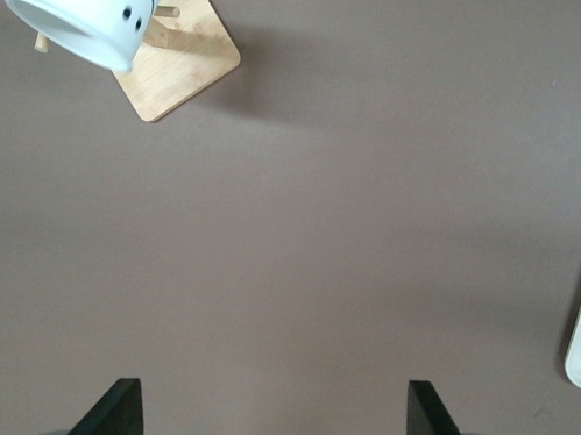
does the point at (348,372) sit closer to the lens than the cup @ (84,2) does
nope
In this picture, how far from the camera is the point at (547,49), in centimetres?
54.4 centimetres
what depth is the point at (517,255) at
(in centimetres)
57.9 centimetres
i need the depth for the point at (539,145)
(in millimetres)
559 millimetres
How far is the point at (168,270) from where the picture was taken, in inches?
25.7 inches
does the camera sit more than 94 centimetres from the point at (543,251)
nope
